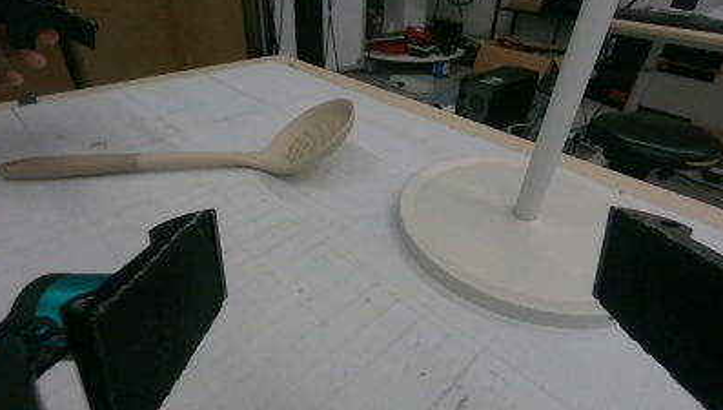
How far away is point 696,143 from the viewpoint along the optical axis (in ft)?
3.185

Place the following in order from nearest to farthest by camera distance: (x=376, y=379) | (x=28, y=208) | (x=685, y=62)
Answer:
(x=376, y=379), (x=28, y=208), (x=685, y=62)

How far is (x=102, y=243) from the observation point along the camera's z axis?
294 mm

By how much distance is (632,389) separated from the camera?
0.207 meters

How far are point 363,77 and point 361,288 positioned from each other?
2.609 meters

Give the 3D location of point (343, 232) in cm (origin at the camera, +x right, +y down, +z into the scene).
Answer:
(-1.4, 2.1, 31.2)

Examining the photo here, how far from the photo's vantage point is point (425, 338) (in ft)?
0.760

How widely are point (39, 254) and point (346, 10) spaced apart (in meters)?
2.526

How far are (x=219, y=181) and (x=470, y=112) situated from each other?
1489mm

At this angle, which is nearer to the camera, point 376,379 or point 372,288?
point 376,379

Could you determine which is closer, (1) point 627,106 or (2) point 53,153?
(2) point 53,153

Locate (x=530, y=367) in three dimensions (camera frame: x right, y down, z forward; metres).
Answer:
(0.094, 0.090, 0.217)

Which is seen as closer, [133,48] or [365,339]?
[365,339]

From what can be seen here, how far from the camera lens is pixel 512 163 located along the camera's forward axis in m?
0.390

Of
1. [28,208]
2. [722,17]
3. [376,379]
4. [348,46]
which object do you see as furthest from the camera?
[348,46]

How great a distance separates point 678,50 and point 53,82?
247.9 centimetres

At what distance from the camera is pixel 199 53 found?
185.6 centimetres

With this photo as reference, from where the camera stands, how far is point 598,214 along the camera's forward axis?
1.052 ft

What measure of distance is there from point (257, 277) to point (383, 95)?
0.412 m

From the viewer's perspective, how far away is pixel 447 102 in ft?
7.730

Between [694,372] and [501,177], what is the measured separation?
314mm

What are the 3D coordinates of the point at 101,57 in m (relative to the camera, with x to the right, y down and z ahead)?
(-1.042, -0.592, 1.588)

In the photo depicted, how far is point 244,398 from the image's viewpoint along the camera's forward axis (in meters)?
0.199
